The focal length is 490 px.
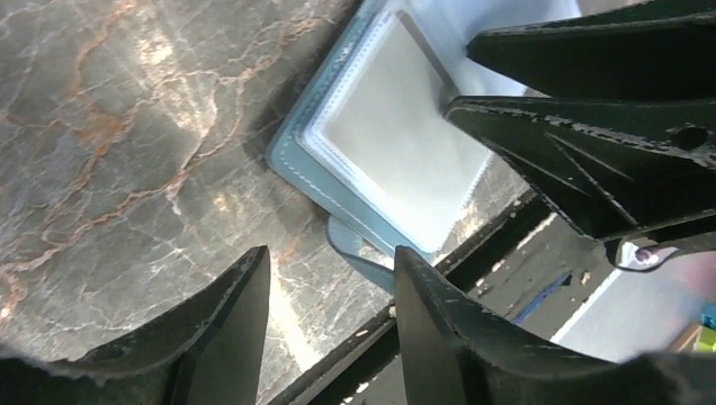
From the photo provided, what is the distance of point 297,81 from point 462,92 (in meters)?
0.074

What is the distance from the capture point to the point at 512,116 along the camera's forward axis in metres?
0.173

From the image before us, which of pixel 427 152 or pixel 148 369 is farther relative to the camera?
pixel 427 152

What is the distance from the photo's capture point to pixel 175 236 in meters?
0.154

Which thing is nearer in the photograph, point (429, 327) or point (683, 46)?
point (429, 327)

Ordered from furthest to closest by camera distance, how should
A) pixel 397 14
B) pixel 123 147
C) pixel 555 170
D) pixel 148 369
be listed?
pixel 555 170
pixel 397 14
pixel 123 147
pixel 148 369

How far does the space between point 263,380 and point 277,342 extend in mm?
18

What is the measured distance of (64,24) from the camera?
0.117 meters

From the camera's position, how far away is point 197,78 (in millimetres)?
142

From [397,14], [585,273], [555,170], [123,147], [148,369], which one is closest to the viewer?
[148,369]

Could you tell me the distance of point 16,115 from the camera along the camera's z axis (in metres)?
0.116

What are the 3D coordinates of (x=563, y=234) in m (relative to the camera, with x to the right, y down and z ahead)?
(0.137, 0.021, 0.330)

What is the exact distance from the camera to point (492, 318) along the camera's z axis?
0.092m

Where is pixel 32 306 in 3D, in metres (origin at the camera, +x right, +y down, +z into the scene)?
(-0.092, 0.029, 0.133)

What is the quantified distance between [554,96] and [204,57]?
0.145 metres

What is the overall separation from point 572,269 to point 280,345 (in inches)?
9.42

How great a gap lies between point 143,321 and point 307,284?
6.5 centimetres

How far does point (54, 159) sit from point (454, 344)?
0.111 meters

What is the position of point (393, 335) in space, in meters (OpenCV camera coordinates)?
(0.018, 0.071, 0.260)

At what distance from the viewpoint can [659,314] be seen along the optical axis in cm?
54.6

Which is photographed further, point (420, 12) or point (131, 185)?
point (420, 12)

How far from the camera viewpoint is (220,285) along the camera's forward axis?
0.109 meters

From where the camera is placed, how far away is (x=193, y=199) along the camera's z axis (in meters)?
0.154
